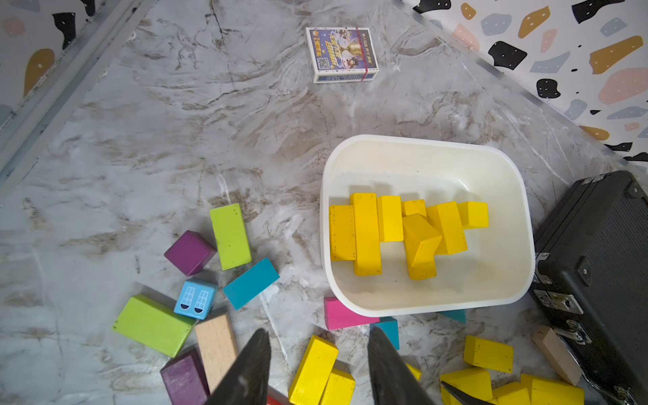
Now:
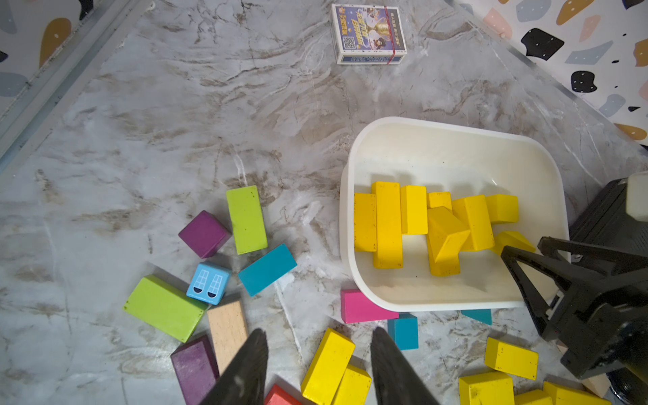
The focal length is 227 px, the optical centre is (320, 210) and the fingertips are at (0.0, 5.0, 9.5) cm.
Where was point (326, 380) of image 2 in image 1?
[312, 385]
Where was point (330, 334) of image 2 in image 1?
[314, 341]
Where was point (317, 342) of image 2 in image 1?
[302, 350]
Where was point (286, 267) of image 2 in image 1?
[270, 280]
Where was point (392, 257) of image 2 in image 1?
[370, 264]
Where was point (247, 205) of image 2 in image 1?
[230, 222]
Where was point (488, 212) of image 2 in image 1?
[460, 218]
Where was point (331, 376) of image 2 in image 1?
[317, 381]
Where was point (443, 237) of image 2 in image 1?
[417, 243]
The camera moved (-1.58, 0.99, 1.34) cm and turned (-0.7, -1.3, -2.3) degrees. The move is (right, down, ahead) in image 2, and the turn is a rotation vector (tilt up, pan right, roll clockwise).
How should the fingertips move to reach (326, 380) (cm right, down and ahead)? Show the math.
Match in image 1: (312, 385)
Lens distortion: small
Corrected for the turn = (312, 385) rotated by (0.7, 1.3, 2.3) degrees = (310, 380)
Parallax in x = 310 - 326 = -16 px
Pixels from centre = 310 - 320 = -10 px
Depth = (focal length × move right - pixels from centre × move ahead) / parallax = (227 × (-1.58) - (-10) × 1.34) / (-16) = (-358.66 - (-13.4)) / (-16) = -345.26 / (-16) = 21.6 cm
Right of the camera ≈ 0.6 cm
Down from the camera ≈ 15.1 cm
From the fingertips = (right, down, depth) - fingertips = (0.6, 15.1, 21.6) - (0.0, 5.0, 9.5) = (0.6, 10.1, 12.1) cm
Between the fingers? no
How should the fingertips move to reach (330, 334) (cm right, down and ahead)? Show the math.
Match in image 1: (314, 341)
Lens distortion: small
Corrected for the turn = (314, 341) rotated by (0.7, 1.3, 2.3) degrees = (314, 337)
Parallax in x = 314 - 330 = -16 px
Pixels from centre = 314 - 320 = -6 px
Depth = (focal length × move right - pixels from centre × move ahead) / parallax = (227 × (-1.58) - (-6) × 1.34) / (-16) = (-358.66 - (-8.04)) / (-16) = -350.62 / (-16) = 21.9 cm
Right of the camera ≈ 1.0 cm
Down from the camera ≈ 11.2 cm
From the fingertips = (right, down, depth) - fingertips = (1.0, 11.2, 21.9) - (0.0, 5.0, 9.5) = (1.0, 6.2, 12.4) cm
Between the fingers? no
